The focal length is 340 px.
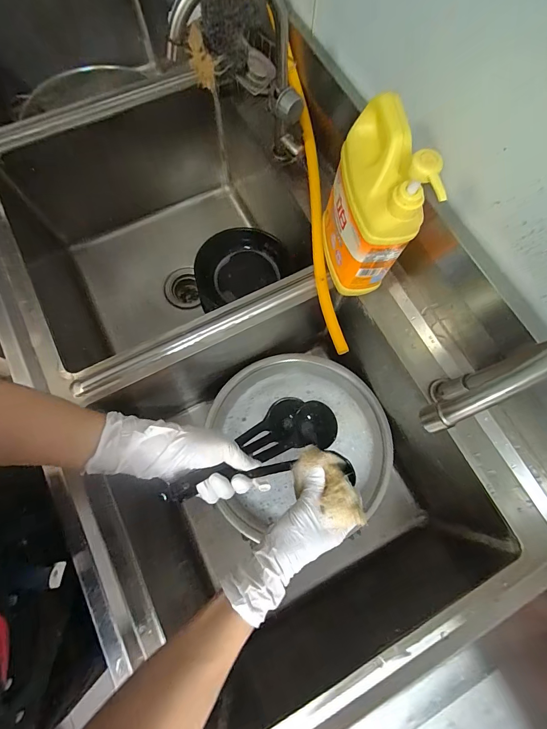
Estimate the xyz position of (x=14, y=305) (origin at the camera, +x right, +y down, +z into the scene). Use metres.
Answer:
(-0.400, -0.092, 0.526)

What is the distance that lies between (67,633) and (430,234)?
2.443 ft

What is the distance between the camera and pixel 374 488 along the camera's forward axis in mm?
656

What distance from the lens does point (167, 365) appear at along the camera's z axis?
0.506 meters

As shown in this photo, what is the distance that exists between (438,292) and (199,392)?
0.494 m

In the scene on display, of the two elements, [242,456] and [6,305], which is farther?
[6,305]

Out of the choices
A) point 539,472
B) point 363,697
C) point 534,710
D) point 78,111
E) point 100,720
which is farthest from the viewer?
point 78,111

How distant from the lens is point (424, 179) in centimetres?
31.1

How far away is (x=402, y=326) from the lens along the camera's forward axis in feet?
1.753

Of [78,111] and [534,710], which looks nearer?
[534,710]

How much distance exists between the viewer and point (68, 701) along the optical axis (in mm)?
404

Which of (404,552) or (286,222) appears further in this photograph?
(286,222)

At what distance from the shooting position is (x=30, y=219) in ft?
2.451

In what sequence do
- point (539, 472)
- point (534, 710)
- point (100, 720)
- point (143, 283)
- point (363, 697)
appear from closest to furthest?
point (100, 720), point (363, 697), point (539, 472), point (534, 710), point (143, 283)

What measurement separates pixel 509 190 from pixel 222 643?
0.550 metres

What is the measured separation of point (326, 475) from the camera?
39.6cm

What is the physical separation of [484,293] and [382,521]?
19.55 inches

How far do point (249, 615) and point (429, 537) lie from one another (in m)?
0.463

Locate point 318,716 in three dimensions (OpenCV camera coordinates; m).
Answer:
(0.051, 0.403, 0.390)

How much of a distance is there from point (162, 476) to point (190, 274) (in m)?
0.627

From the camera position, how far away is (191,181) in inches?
36.01

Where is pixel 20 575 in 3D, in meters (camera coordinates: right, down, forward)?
(-0.267, 0.223, 0.359)

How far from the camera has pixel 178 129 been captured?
0.757m
